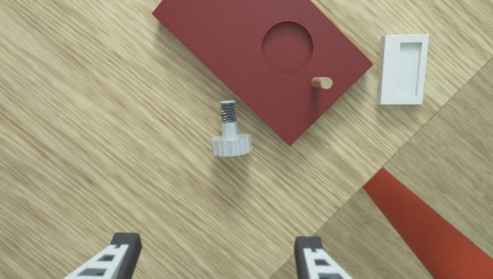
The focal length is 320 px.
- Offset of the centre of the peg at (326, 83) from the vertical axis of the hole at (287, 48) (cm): 3.9 centimetres
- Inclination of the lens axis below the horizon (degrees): 78°
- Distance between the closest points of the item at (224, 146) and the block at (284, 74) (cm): 0.4 centimetres
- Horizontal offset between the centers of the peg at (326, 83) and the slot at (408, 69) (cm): 8.3 centimetres
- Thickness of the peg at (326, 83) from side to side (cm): 0.8 centimetres
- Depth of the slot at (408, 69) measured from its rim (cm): 0.4 centimetres
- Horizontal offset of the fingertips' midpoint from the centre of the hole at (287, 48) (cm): 9.2 centimetres
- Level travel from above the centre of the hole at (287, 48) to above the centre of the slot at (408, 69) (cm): 11.0 centimetres
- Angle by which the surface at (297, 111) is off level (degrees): 0°
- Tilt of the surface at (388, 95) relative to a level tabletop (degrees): 0°
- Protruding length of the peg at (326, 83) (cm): 6.2 centimetres
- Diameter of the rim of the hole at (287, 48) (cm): 4.5 centimetres
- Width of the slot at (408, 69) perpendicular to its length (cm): 1.8 centimetres
